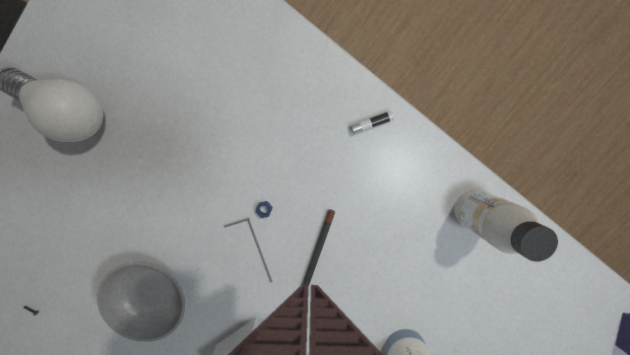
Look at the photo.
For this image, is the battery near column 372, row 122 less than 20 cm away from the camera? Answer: No.
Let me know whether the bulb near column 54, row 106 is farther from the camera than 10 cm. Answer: Yes.
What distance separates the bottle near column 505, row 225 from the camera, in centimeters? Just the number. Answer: 26.6
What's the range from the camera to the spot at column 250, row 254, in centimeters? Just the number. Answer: 35.6
